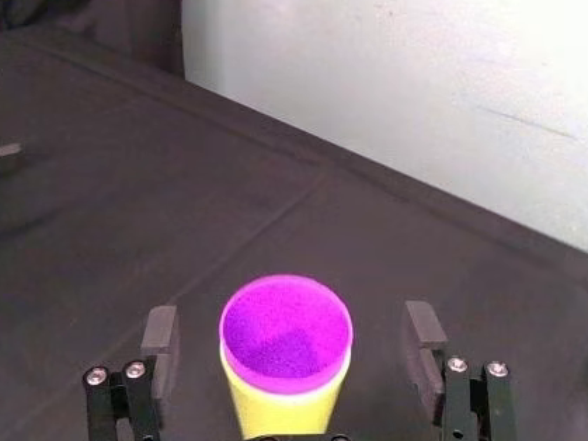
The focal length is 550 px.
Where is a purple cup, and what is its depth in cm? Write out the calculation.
Location: (285, 326)
Edge pixels: (222, 344), (351, 323)
Apparent span = sqrt((351 - 222)^2 + (344 - 323)^2) = 131 px
True span: about 6.2 cm
Depth = focal length * true span / apparent span = 550 * 6.2 / 131 = 26.0 cm
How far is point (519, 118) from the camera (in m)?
0.693
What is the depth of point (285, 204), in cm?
48.9
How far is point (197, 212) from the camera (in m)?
0.482
